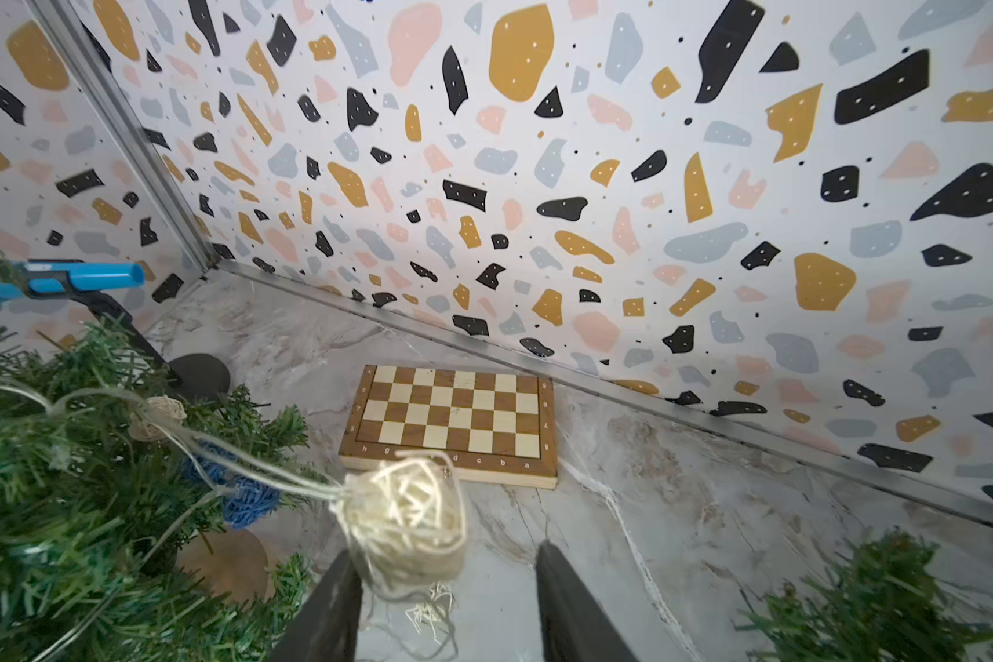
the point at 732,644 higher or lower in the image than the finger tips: lower
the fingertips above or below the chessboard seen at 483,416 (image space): below
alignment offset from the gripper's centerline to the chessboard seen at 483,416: 3.6 cm right / 18.3 cm down
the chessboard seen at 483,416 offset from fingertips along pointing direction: 30.9 cm
